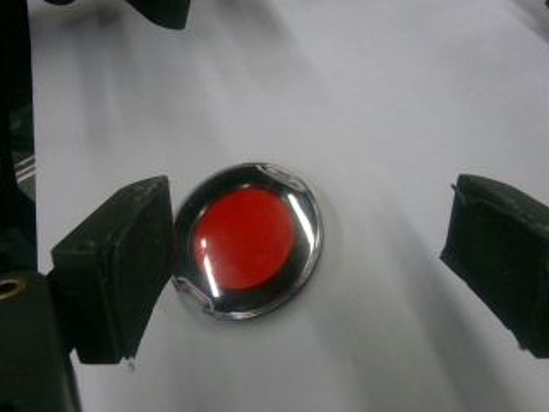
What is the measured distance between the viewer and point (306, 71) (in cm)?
18.0

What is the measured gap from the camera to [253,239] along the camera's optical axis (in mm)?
138

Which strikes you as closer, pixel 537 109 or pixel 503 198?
pixel 503 198

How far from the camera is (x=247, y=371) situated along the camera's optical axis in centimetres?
12.5

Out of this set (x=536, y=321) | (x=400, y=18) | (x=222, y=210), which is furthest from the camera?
(x=400, y=18)

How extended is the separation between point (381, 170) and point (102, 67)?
0.603ft

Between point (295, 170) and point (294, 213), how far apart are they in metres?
0.03

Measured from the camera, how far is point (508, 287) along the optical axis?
7.5 centimetres

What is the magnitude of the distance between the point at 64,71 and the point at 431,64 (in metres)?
0.22

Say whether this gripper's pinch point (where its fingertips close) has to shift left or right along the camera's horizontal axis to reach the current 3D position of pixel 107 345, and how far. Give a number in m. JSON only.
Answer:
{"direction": "left", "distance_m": 0.043}

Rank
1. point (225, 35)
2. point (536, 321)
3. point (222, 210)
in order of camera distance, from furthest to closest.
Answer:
point (225, 35) > point (222, 210) > point (536, 321)

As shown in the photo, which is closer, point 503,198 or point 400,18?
point 503,198

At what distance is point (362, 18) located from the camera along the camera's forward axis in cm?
18.5

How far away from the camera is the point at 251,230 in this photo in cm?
14.0

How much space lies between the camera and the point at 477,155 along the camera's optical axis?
0.445 feet

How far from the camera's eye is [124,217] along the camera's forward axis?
77 mm

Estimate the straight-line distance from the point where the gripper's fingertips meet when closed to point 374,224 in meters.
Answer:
0.03

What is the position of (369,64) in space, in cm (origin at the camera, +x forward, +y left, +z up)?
(17.0, -4.4, 6.5)

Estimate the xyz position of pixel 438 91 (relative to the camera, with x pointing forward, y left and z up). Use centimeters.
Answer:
(15.3, -6.8, 4.7)

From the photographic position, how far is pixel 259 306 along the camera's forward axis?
12.7cm

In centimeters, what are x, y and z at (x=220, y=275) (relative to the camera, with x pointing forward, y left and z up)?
(13.5, 1.9, -2.5)

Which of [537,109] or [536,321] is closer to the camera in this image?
[536,321]

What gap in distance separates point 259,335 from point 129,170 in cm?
10.5

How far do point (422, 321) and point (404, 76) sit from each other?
4.10 inches

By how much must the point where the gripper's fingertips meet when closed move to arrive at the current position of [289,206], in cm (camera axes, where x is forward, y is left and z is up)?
(2.7, 0.6, 0.6)

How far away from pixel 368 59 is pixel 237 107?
0.07 metres

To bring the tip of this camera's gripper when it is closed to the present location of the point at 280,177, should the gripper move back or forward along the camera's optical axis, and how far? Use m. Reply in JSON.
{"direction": "forward", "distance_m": 0.033}
